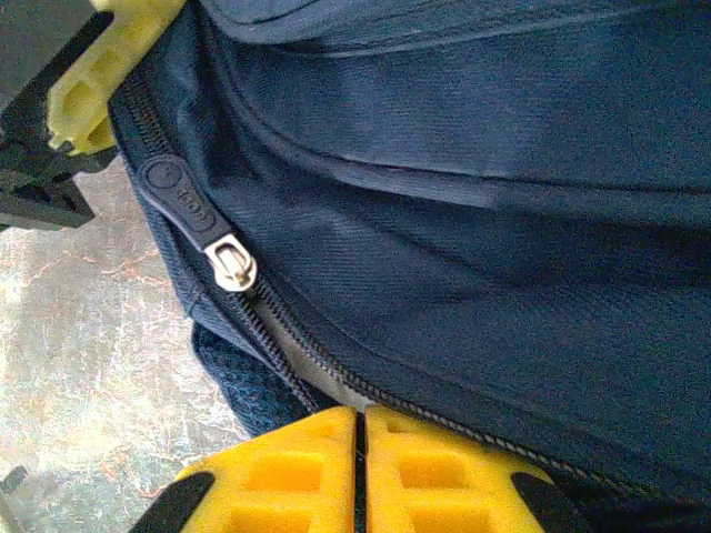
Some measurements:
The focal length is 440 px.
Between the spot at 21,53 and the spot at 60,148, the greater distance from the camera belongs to the spot at 60,148.
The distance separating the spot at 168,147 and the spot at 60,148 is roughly 3.2 centimetres.
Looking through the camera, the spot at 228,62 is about 11.8 centimetres away.
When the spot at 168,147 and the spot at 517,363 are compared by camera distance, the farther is the spot at 168,147.
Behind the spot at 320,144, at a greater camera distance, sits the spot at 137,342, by 10.8 centimetres.
